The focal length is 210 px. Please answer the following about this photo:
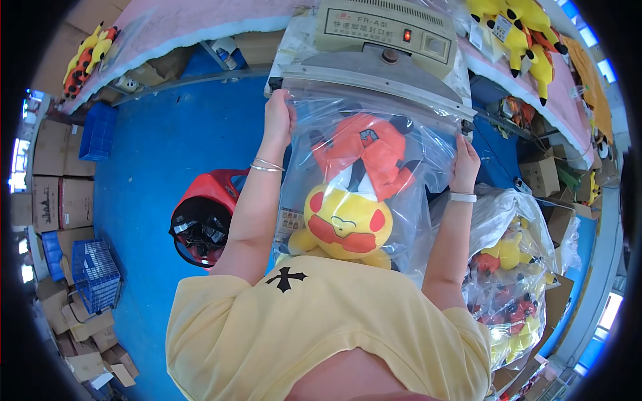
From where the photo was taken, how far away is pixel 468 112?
30.7 centimetres

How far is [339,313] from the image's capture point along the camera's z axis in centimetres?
20.1

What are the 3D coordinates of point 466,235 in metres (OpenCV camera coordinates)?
(0.281, 0.074, 0.327)

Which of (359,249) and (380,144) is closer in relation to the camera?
(380,144)

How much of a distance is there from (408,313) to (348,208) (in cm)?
18.4

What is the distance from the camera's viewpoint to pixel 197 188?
24.62 inches

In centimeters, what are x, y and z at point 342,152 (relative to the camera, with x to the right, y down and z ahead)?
(3.1, -7.2, 31.9)

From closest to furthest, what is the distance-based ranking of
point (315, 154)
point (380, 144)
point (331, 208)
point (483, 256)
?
point (380, 144) < point (331, 208) < point (315, 154) < point (483, 256)

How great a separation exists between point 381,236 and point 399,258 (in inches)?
7.10

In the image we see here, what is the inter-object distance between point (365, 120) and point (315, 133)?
104 millimetres

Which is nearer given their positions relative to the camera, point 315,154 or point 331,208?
point 331,208

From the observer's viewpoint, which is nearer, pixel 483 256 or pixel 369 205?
pixel 369 205

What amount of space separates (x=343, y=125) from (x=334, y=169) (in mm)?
75

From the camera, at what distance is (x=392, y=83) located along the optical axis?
310 mm

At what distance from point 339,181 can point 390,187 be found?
0.278 feet

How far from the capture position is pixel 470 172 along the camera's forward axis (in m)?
0.32

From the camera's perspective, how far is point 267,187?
34.6cm

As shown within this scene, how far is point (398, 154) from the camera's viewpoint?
0.32 meters

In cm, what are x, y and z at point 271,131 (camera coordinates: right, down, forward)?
(-8.7, -11.4, 32.9)

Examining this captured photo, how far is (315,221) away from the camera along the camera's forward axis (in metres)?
0.35

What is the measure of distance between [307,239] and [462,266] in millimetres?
325

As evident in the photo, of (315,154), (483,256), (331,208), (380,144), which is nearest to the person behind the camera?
(380,144)

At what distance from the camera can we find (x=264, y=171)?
1.123 feet
